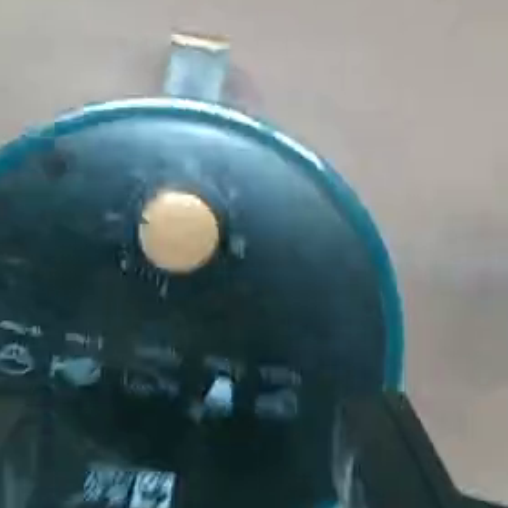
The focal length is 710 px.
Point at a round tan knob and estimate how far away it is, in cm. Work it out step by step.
Location: (179, 224)
Edge pixels: (139, 232), (219, 232)
Span in the image = 219 - 139 = 80 px
Real span ~ 3.0 cm
Distance from the camera = focal length * real span / span in the image = 710 * 3.0 / 80 = 26.6 cm
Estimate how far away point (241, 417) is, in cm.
29.6
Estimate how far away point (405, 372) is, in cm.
56.9
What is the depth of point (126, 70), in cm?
54.2
